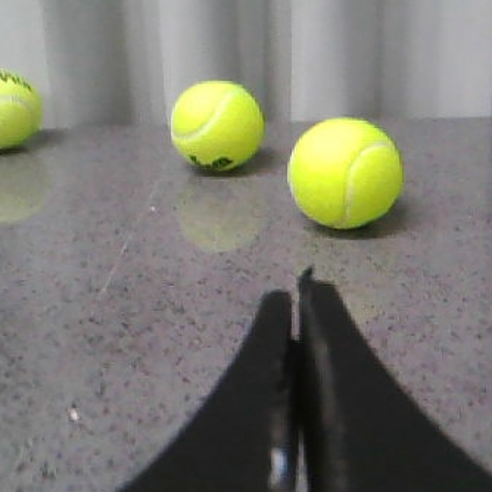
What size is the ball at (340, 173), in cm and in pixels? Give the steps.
Physical span ≈ 6.7 cm
Endpoints: (287, 173), (402, 173)
Span in the image = 402 − 287 = 115 px
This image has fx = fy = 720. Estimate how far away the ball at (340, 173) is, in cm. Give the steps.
Depth = focal length × physical span ÷ span in the image = 720 × 6.7 ÷ 115 = 41.9 cm
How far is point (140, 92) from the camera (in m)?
0.682
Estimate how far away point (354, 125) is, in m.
0.423
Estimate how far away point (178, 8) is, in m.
0.631
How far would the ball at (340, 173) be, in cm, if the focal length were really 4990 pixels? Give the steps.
Depth = focal length × physical span ÷ span in the image = 4990 × 6.7 ÷ 115 = 290.7 cm
